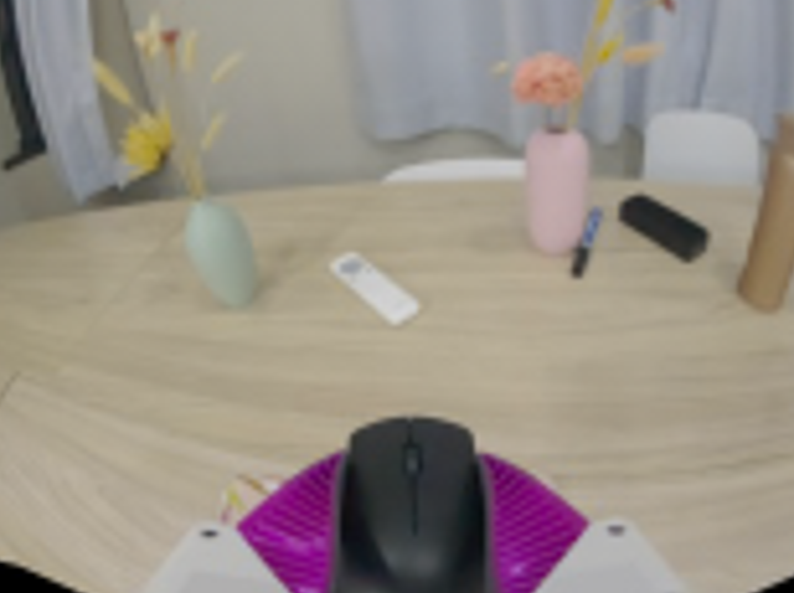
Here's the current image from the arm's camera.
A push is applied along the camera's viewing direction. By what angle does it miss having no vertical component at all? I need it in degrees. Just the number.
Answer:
39
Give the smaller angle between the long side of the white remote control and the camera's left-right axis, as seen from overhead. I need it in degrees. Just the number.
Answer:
58
